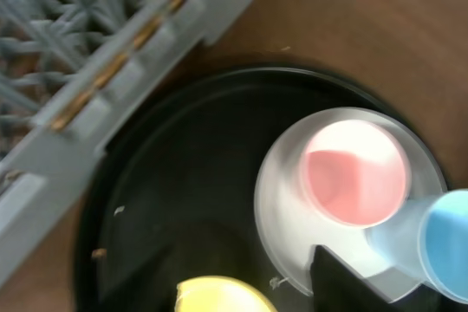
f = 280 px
Operator: From the camera's view, to sweep the light-blue cup located at (x=448, y=239) away from the gripper, do you sweep to the right?
Robot: yes
Operator: If each half of the frame held a separate inventory, which half's inventory, right or left, would contain the pink cup located at (x=355, y=139)?
Robot: right
Operator: To push the pink cup located at (x=355, y=139) closer to the light-blue cup located at (x=448, y=239), which way in the camera image should the gripper shove it, right or left?
Robot: right
Operator: Compared with the light-blue cup located at (x=448, y=239), does the pink cup located at (x=355, y=139) have more room between it and the photo's top edge?
Robot: no
Operator: Treating the picture as a map oriented with north at the top, which is further south: the pink cup located at (x=355, y=139) or the light-blue cup located at (x=448, y=239)?
Robot: the light-blue cup
